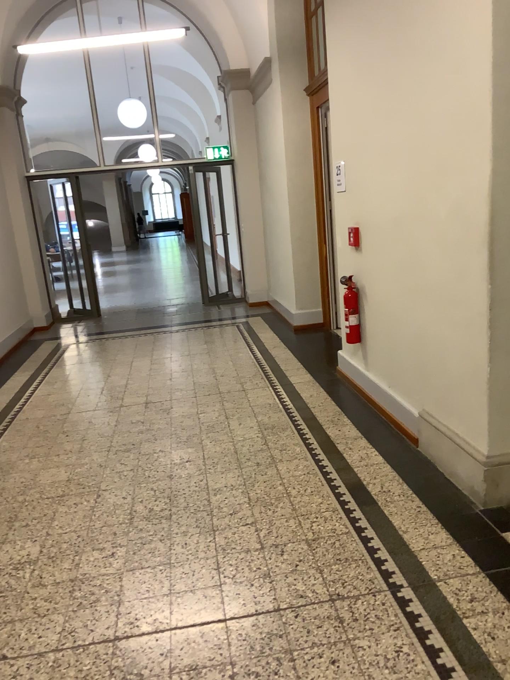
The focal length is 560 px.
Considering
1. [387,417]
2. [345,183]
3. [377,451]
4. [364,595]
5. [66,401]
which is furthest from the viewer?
[66,401]

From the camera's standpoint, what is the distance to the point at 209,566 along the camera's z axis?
239cm

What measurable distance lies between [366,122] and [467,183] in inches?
52.8

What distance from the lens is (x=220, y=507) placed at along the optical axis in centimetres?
285

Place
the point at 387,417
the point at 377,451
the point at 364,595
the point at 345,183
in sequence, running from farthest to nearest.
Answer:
the point at 345,183, the point at 387,417, the point at 377,451, the point at 364,595

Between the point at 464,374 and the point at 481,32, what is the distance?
1.46 m

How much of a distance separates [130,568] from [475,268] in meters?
1.98

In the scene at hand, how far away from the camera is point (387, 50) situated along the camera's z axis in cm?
310

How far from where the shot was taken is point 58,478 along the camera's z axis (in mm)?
3326

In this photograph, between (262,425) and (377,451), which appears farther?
(262,425)

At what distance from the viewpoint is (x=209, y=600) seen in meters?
2.18

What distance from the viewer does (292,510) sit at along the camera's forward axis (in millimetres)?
2762

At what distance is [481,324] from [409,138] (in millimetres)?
1133

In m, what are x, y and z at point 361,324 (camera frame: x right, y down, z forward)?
(0.78, -0.10, 4.20)

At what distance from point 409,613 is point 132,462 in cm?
196

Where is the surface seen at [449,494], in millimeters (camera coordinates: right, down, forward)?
(947, 766, 2770)

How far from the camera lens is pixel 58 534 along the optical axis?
8.95ft

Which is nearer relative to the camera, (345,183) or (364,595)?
(364,595)

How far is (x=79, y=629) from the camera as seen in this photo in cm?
209

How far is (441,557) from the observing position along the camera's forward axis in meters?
2.30

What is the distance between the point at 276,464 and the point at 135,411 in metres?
1.50

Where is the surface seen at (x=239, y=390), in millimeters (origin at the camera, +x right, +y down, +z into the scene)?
(-139, 429, 4617)

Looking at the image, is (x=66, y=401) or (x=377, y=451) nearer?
(x=377, y=451)
